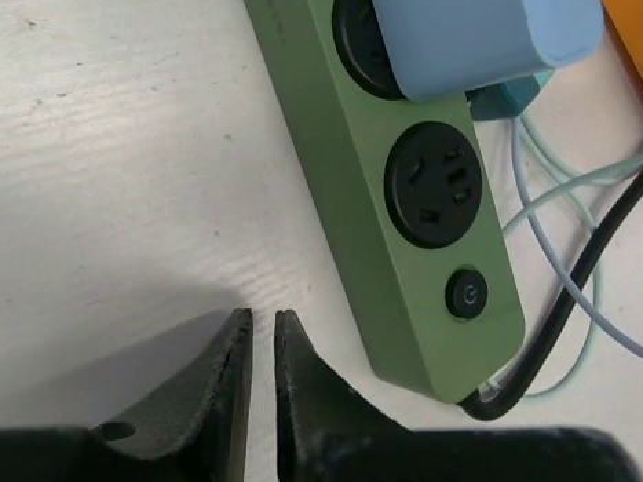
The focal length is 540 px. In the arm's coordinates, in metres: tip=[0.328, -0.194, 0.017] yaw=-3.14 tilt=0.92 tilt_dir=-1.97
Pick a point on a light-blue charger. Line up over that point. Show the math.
Light-blue charger: pixel (474, 11)
Spot straight below the gripper: (249, 312)
Gap right in the picture ≈ 0.026 m
Gap up in the picture ≈ 0.073 m
Picture right, in the arm's axes = (cos(yaw), sin(yaw)) = (cos(-3.14), sin(-3.14)) = (-1.000, -0.002)
Picture up, in the arm's axes = (-sin(yaw), cos(yaw)) = (0.002, -1.000)
Move = gap right × picture right + gap up × picture up = 0.026 × (-1.000, -0.002) + 0.073 × (0.002, -1.000) = (-0.026, -0.073) m
New position = tip + move = (0.328, -0.194) + (-0.026, -0.073) = (0.302, -0.267) m
Distance to move = √((-0.026)² + (-0.073)²) = 0.077 m
Lined up already (within 0.02 m)? 0.077 ≥ 0.02, so no
